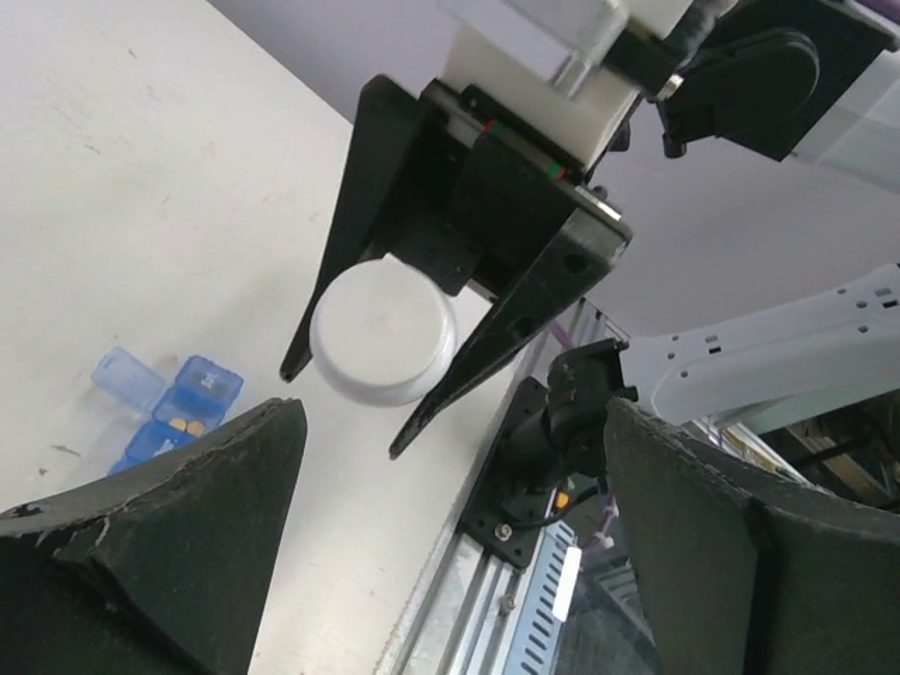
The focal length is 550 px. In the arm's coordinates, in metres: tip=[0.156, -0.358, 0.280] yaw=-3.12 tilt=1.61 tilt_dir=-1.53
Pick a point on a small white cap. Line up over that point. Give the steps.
Small white cap: at (383, 333)
Spot straight below the gripper: (211, 630)
Gap right in the picture ≈ -0.017 m (measured parallel to the ground, though from here the point appears right of the landing spot)
Gap up in the picture ≈ 0.028 m
Picture right, in the arm's axes = (cos(yaw), sin(yaw)) = (cos(-3.12), sin(-3.12)) = (-1.000, -0.022)
Picture up, in the arm's axes = (-sin(yaw), cos(yaw)) = (0.022, -1.000)
Move = gap right * picture right + gap up * picture up = -0.017 * (-1.000, -0.022) + 0.028 * (0.022, -1.000) = (0.018, -0.028) m
Goal = tip + move = (0.156, -0.358) + (0.018, -0.028) = (0.174, -0.386) m
Length of the move = sqrt(0.018^2 + (-0.028)^2) = 0.033 m
Lined up to begin with (within 0.02 m)? 0.033 >= 0.02, so no
